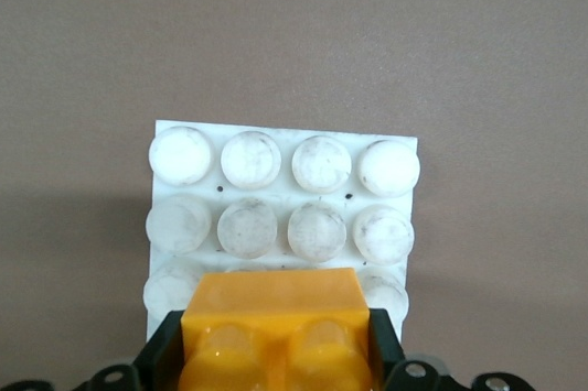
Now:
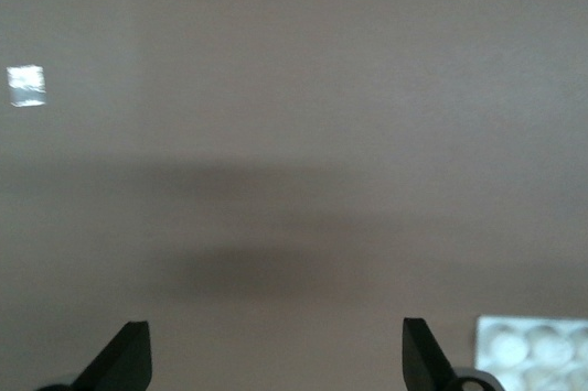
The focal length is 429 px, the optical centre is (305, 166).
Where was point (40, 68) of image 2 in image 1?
out of view
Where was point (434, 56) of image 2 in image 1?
out of view
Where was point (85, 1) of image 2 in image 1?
out of view
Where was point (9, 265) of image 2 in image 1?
out of view
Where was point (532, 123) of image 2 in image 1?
out of view
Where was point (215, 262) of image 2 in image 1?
out of view
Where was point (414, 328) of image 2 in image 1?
on the gripper
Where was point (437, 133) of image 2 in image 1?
out of view
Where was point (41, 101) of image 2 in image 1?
out of view
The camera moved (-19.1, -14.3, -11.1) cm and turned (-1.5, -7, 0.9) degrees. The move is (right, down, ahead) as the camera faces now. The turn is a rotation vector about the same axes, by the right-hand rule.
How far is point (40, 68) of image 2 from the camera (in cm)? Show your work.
Match in image 1: out of view, so can't triangulate
Depth ~ 33.2 cm
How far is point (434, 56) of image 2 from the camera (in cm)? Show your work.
Match in image 1: out of view, so can't triangulate
Depth ~ 30.9 cm
